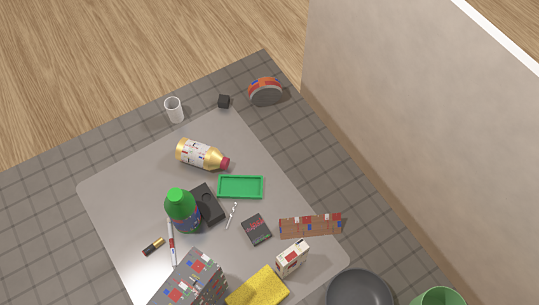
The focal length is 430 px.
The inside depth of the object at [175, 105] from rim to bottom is 6cm.
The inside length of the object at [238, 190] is 9cm.
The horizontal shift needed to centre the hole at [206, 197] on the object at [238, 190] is 8cm.
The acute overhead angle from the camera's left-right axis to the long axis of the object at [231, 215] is 73 degrees.
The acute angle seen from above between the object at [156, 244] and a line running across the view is 41 degrees.
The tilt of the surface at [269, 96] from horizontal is 90 degrees.
